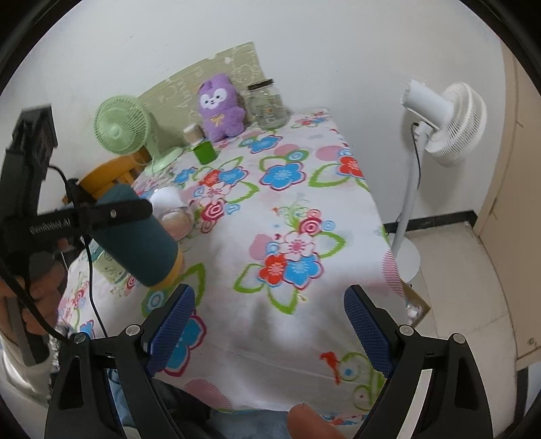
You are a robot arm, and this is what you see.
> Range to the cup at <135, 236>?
It's 15.7 centimetres away.
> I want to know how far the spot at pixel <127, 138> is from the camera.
About 49.4 centimetres from the camera.
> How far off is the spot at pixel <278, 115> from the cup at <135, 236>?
Estimated: 49.3 centimetres.
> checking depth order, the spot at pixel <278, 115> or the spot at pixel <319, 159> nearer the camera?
The spot at pixel <319, 159> is closest.
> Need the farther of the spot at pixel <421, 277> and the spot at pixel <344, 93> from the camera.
The farther one is the spot at pixel <421, 277>.
